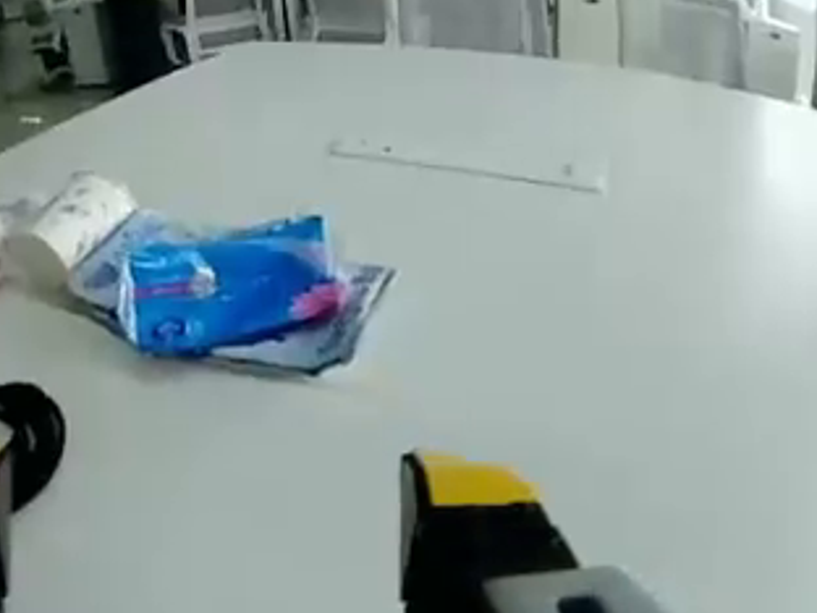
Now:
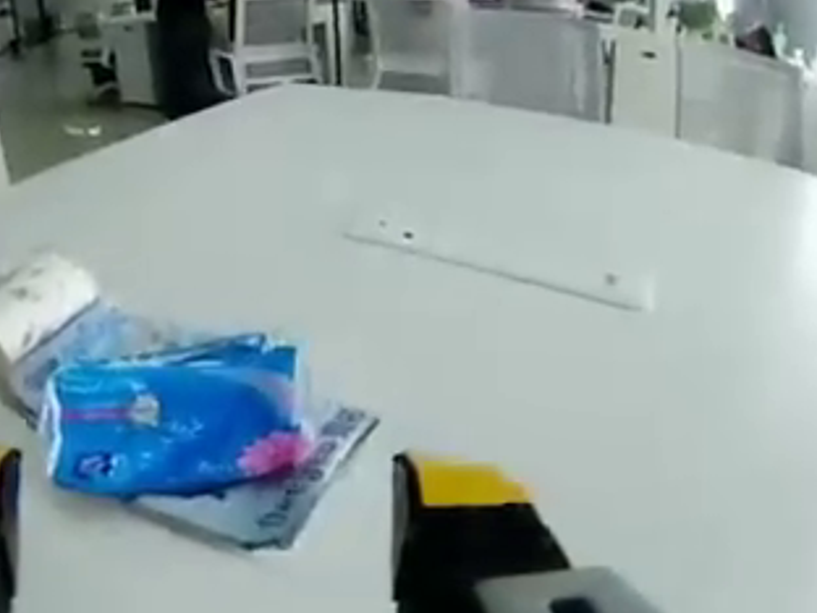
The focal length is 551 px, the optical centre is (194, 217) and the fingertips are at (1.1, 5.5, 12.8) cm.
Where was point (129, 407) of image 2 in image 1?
[190, 280]
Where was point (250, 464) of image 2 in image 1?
[299, 311]
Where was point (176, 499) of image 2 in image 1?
[242, 346]
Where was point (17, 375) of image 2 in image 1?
[75, 279]
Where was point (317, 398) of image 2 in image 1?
[343, 259]
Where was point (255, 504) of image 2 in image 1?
[310, 340]
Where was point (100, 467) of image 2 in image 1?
[175, 330]
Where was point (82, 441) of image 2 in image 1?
[156, 311]
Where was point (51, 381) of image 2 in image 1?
[124, 263]
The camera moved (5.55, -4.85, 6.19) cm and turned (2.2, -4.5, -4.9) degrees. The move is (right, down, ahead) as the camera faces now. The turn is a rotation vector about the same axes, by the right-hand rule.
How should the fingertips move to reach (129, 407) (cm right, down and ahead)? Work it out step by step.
Match in image 1: (190, 280)
Lens distortion: too large to triangulate
Estimated depth: about 28.0 cm
Right of the camera: about -3.5 cm
Down from the camera: about 10.1 cm
Offset = (right, down, depth) - fingertips = (-3.5, 10.1, 28.0) - (1.1, 5.5, 12.8) = (-4.6, 4.6, 15.2) cm
Between the fingers? no
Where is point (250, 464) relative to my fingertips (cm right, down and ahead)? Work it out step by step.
Match in image 1: (299, 311)
Lens distortion: too large to triangulate
Estimated depth: about 25.2 cm
Right of the camera: about 2.7 cm
Down from the camera: about 12.2 cm
Offset = (right, down, depth) - fingertips = (2.7, 12.2, 25.2) - (1.1, 5.5, 12.8) = (1.6, 6.7, 12.4) cm
Between the fingers? no
